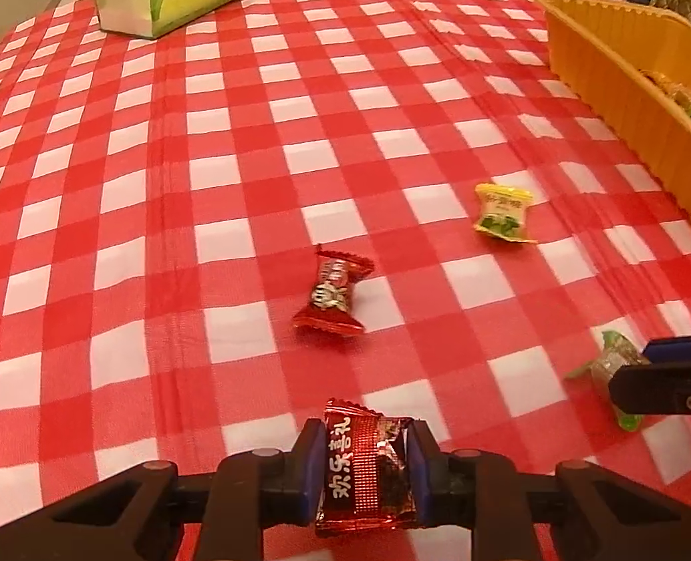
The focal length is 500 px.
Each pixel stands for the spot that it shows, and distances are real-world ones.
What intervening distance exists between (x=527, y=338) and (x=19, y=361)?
0.785 feet

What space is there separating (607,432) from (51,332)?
259mm

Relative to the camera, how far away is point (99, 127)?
311mm

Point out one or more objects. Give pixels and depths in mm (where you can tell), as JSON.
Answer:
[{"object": "red twist candy", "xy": [332, 297], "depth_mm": 206}, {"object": "part-filled orange basket", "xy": [635, 64]}, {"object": "dark red foil candy", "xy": [367, 474], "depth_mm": 132}]

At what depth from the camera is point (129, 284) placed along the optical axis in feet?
0.743

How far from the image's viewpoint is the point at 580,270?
24.1 cm

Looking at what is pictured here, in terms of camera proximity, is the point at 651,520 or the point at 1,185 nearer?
the point at 651,520

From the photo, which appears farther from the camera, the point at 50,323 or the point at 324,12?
the point at 324,12

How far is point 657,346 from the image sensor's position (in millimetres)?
171

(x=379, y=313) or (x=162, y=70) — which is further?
(x=162, y=70)

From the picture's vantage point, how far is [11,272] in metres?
0.232

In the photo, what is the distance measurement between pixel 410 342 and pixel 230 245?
0.101 metres

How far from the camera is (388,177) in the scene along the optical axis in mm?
279

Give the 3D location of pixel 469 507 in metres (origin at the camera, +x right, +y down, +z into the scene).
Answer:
(0.025, 0.046, 0.091)

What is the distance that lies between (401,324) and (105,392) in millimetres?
133

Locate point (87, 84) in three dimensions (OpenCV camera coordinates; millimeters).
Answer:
(-216, -166, 354)

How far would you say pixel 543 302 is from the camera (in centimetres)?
22.8

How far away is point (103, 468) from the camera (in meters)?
0.171
